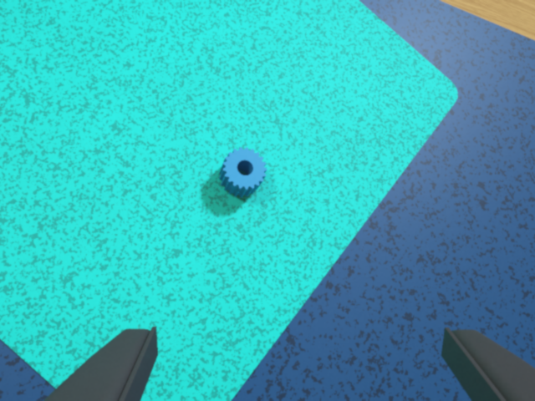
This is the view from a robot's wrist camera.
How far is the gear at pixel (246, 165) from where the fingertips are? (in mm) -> 176 mm.
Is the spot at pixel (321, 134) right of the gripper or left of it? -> Right.
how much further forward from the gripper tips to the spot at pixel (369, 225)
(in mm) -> 184 mm.
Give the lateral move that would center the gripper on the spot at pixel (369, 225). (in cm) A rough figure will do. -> Right 6 cm.
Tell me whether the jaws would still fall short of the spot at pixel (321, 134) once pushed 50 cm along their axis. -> No.
